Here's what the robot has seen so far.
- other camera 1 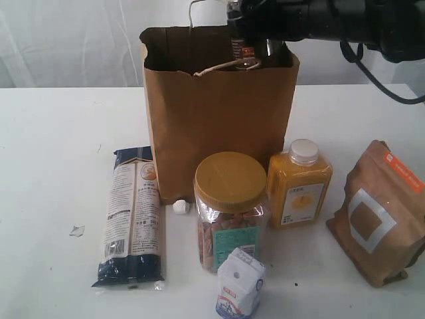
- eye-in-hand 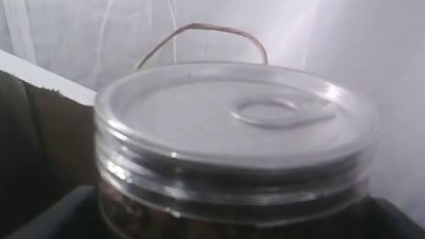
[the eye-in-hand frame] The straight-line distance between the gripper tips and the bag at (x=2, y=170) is 184 millimeters.
